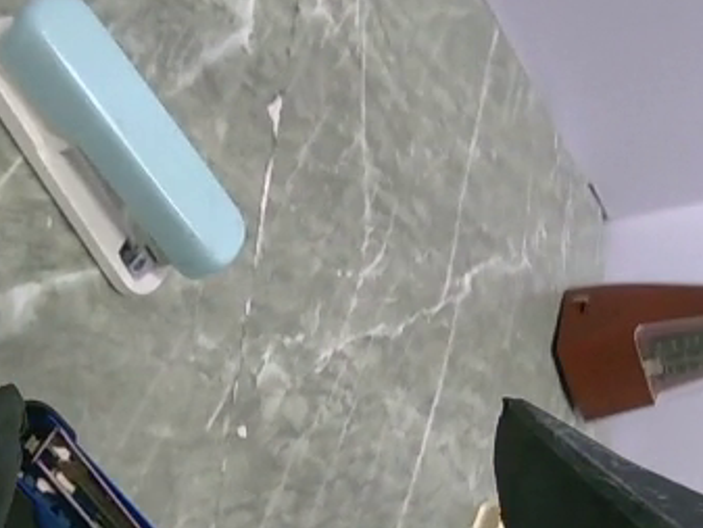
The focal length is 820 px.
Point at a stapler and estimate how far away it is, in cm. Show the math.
Location: (115, 161)
Edges: (15, 15), (195, 276)
Size in pixels = sqrt((195 - 15)**2 + (276 - 15)**2) = 317 px
Physical size ~ 9.8 cm
Depth = focal length * physical size / size in pixels = 820 * 9.8 / 317 = 25.4 cm
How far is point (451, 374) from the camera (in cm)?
53.8
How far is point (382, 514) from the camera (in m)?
0.441
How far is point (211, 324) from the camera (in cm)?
34.5
